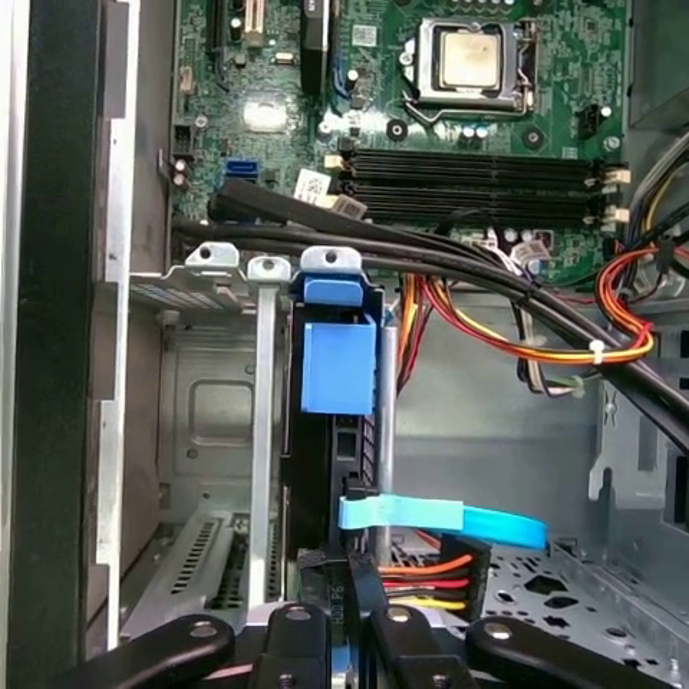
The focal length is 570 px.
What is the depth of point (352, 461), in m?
0.169
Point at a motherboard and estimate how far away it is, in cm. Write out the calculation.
Pixel: (464, 118)
Opposite edges: (172, 141), (620, 141)
Span in the image = 620 − 172 = 448 px
Real span ≈ 24.3 cm
Distance from the camera = focal length × real span ÷ span in the image = 570 × 24.3 ÷ 448 = 30.9 cm
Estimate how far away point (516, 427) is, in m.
0.325
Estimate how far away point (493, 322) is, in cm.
32.6
